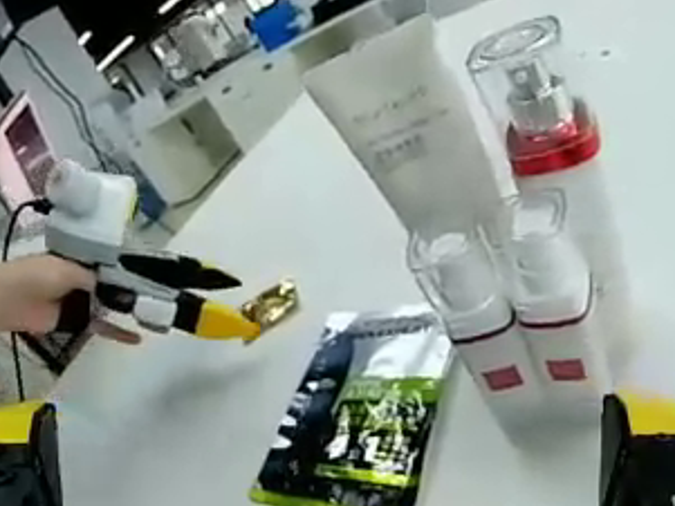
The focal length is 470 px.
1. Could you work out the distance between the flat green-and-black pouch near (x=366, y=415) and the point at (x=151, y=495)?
Close to 7.5in.
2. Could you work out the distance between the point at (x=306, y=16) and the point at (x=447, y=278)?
Close to 114.9in.
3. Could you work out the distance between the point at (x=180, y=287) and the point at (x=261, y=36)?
Close to 109.2in.
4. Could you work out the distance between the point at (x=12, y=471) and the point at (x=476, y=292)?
Close to 6.0in.
